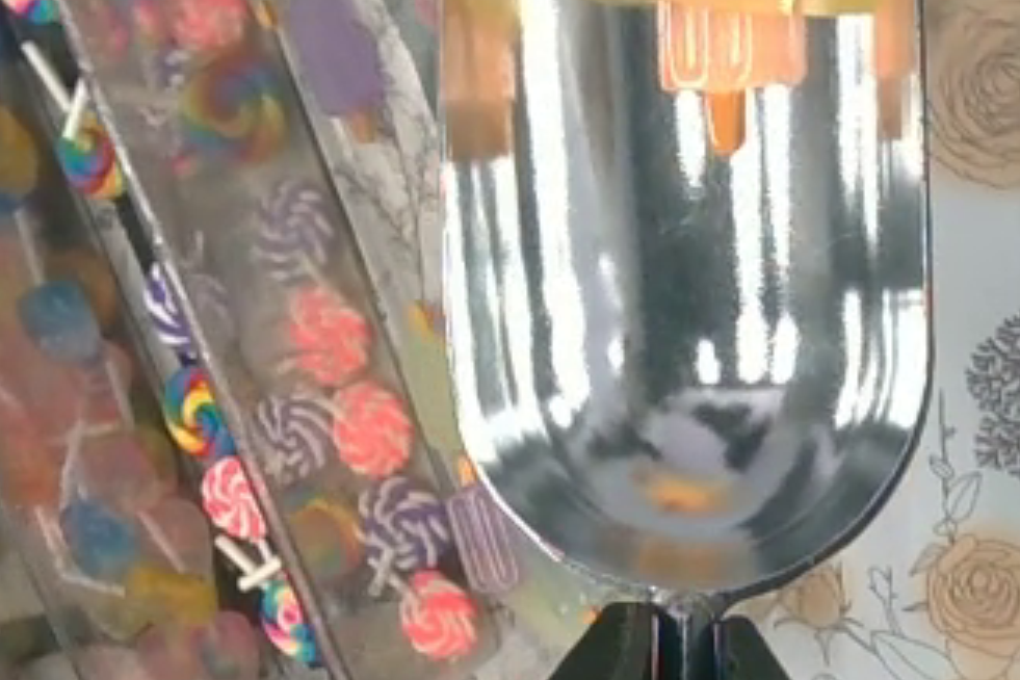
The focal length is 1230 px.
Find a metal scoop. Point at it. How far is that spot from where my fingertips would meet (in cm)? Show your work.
Where the fingertips would meet: pixel (678, 634), depth ≈ 14.9 cm
Metal scoop: pixel (684, 294), depth ≈ 14.2 cm
Forward = object depth - fingertip depth = 14.2 - 14.9 = -0.7 cm
Right of the fingertips ≈ 0.1 cm
Down from the fingertips ≈ -4.0 cm
Distance = √(forward² + right² + down²) = √((-0.7)² + 0.1² + (-4.0)²) = 4.1 cm
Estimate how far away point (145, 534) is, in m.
0.34
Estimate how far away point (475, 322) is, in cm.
14.6
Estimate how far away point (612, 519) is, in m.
0.14
